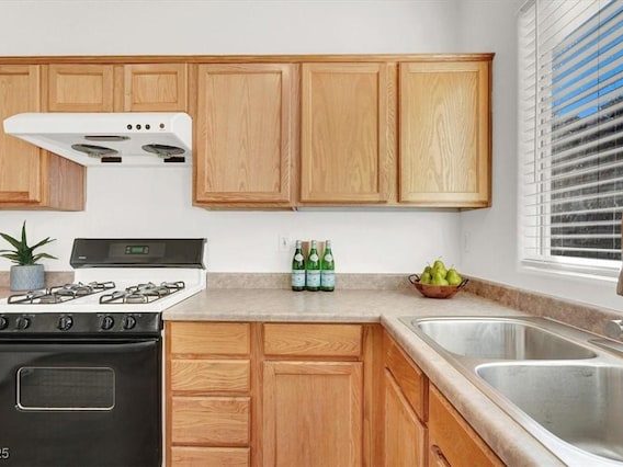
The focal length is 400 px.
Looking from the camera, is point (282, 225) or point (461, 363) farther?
point (282, 225)

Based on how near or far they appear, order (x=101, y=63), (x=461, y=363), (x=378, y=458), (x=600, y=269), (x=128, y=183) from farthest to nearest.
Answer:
1. (x=128, y=183)
2. (x=101, y=63)
3. (x=378, y=458)
4. (x=600, y=269)
5. (x=461, y=363)

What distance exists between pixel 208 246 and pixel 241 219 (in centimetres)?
25

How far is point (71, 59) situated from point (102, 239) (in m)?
0.96

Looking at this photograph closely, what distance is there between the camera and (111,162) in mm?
2263

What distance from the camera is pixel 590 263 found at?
1.40 meters

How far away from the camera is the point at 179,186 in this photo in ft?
7.69

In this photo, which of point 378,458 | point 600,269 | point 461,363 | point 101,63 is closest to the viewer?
point 461,363

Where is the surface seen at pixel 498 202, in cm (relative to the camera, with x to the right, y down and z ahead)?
(90, -15, 194)

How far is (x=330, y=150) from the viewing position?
1980 millimetres

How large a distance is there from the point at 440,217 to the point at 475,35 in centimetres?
100

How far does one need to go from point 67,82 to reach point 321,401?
198cm

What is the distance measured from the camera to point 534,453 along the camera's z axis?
609 millimetres

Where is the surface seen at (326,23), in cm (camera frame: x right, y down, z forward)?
(9, -125, 237)

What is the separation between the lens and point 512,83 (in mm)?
1828

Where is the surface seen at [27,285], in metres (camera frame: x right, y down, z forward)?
(-1.58, 0.29, 2.15)

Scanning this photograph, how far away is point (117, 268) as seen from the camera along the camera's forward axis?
7.28 feet

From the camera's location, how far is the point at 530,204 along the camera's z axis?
173cm

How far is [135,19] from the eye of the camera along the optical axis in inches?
93.2

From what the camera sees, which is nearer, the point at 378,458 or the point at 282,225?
the point at 378,458

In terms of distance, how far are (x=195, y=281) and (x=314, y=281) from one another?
2.20ft

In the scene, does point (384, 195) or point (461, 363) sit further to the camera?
point (384, 195)

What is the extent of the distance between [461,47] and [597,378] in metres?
1.97
